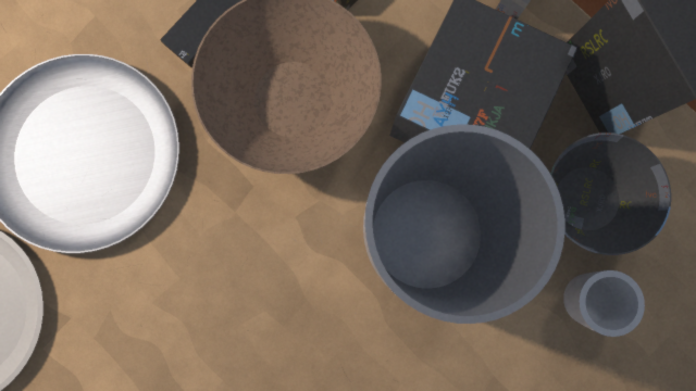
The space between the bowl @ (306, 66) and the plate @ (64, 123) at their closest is 1.6 inches.
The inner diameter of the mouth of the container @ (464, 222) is 3.8 inches.
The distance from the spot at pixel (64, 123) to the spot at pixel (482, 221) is 13.3 inches.
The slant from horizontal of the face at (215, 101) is 55°.
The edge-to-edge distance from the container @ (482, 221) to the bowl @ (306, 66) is 1.3 inches.
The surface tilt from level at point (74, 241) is 23°.
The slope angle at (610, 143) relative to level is 68°.
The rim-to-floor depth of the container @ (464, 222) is 5.8 inches.
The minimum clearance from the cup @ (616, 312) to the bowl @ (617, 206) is 0.5 inches.
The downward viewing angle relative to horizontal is 84°.
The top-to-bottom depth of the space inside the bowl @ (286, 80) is 2.0 inches.
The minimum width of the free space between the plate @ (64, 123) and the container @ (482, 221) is 6.0 inches.
